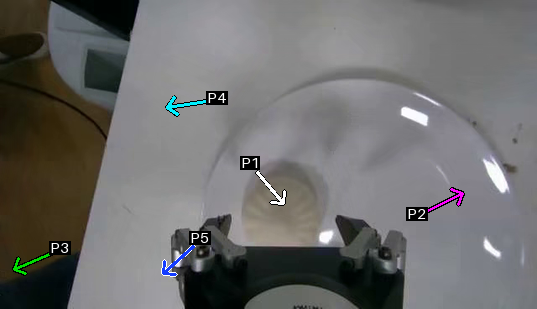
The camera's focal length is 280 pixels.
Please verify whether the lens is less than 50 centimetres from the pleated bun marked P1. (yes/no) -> Yes
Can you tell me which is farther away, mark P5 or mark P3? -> Mark P3
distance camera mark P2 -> About 28.5 centimetres
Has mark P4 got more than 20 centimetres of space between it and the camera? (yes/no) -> Yes
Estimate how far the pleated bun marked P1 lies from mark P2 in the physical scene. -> About 18.5 centimetres
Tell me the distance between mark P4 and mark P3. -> About 140.3 centimetres
